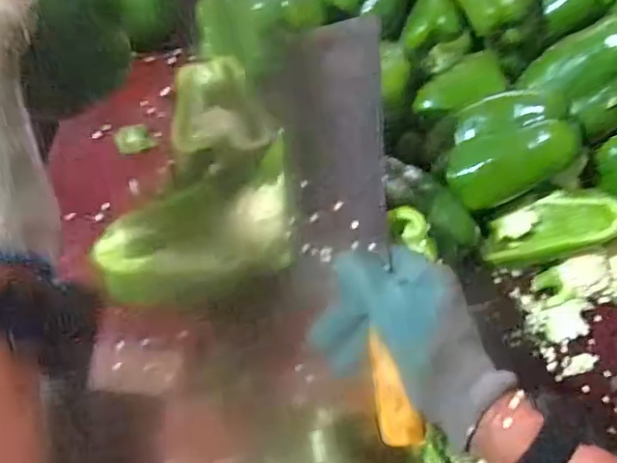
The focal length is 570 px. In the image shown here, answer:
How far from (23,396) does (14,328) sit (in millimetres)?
34

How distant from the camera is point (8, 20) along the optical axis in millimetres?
295

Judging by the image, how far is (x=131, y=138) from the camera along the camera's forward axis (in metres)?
0.516

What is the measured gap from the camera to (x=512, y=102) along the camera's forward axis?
415mm

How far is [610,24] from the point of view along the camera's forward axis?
45.0 centimetres

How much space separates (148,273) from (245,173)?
0.106 m

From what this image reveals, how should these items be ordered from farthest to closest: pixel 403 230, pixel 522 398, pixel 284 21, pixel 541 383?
pixel 284 21 > pixel 541 383 > pixel 403 230 > pixel 522 398

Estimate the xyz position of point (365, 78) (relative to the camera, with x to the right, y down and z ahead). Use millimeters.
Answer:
(36, -90, 360)

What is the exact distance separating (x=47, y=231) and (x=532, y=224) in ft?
1.107

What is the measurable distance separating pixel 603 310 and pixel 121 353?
38.1cm

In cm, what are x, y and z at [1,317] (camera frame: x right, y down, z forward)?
(-15.0, 4.4, 28.5)

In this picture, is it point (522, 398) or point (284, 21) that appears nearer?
point (522, 398)

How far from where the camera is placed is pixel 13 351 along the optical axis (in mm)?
286

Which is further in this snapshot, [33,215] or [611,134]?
[611,134]

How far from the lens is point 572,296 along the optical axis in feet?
1.404

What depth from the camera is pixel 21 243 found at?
0.977ft

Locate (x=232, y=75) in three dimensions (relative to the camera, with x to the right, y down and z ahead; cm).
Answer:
(-6.2, -12.7, 50.6)

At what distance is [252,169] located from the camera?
44.2cm

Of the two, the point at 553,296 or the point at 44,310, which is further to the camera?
the point at 553,296

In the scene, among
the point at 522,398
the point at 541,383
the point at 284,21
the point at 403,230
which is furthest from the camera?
the point at 284,21

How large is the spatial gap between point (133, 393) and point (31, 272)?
182 mm

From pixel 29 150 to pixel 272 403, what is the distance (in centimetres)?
33.0

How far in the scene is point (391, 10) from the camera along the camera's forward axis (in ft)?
1.601
